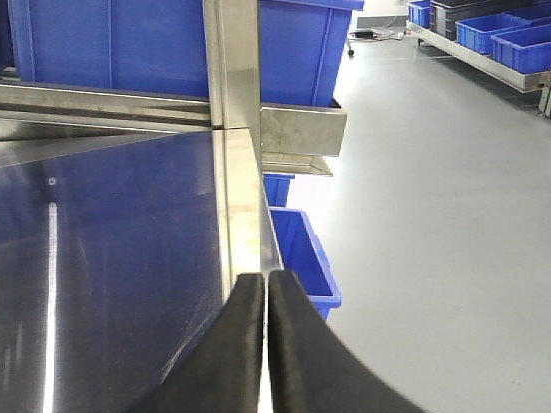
1. How much farther off is the spot at pixel (483, 293) than the spot at pixel (212, 109)? [feet] Return JSON.
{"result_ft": 3.1}
2. What's the depth of the spot at pixel (81, 151) in this frame? [feet] Return JSON.
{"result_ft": 1.9}
3. How far does the spot at pixel (362, 298) lie from the point of view of this shot? [feet] Return JSON.
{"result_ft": 5.0}
4. How much farther from the camera is the spot at pixel (338, 233) than the spot at pixel (406, 345)? [feet] Return JSON.
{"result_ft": 1.6}
